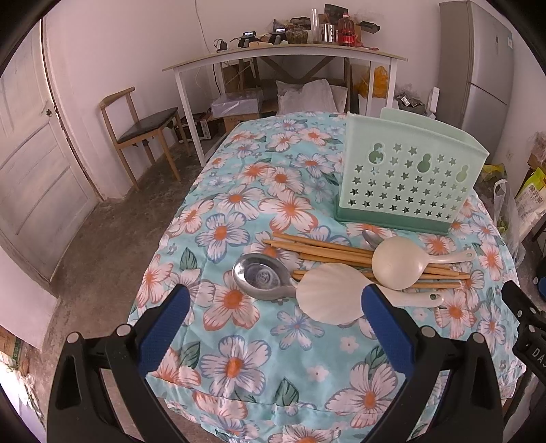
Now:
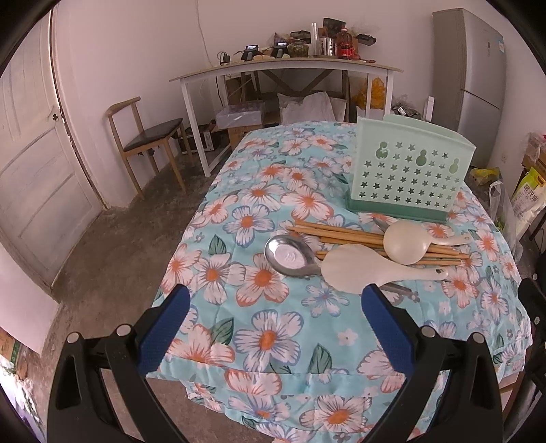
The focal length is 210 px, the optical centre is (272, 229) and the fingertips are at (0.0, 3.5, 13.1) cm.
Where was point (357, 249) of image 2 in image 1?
[339, 270]
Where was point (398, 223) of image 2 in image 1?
[392, 239]
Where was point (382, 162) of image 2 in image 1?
[376, 167]
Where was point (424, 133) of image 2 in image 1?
[428, 134]
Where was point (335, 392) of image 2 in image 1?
[302, 423]
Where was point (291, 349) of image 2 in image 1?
[257, 380]
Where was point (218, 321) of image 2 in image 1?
[185, 344]
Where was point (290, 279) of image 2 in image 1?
[261, 303]
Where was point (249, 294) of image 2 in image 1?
[217, 317]
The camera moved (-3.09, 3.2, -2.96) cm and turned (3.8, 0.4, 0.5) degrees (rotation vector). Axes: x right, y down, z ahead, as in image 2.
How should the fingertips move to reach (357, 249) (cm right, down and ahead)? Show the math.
In image 1: (339, 270)
Lens distortion: small
Corrected for the turn = (339, 270) rotated by (-3.8, -0.4, -0.5) degrees = (339, 284)
Shift in y = 284 - 249 = 35 px
Pixels from centre = 284 - 229 = 55 px
Depth = (focal length · move down - pixels from centre · move ahead) / shift = (210 · 3.2 - 55 · (-2.96)) / 35 = (672 - (-162.8)) / 35 = 834.8 / 35 = 23.9 cm
Right of the camera ≈ 10.3 cm
Down from the camera ≈ 2.4 cm
Offset = (right, down, depth) - fingertips = (10.3, 2.4, 23.9) - (0.0, 3.5, 13.1) = (10.3, -1.1, 10.8) cm
If I closed now, would that point be between the fingertips? no
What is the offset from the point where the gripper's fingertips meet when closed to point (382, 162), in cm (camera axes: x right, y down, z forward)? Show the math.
In image 1: (376, 167)
Lens distortion: too large to triangulate
Estimated depth ≈ 23.5 cm
Right of the camera ≈ 14.2 cm
Down from the camera ≈ -8.7 cm
Offset = (right, down, depth) - fingertips = (14.2, -8.7, 23.5) - (0.0, 3.5, 13.1) = (14.2, -12.2, 10.4) cm
If I closed now, would that point be between the fingertips? no
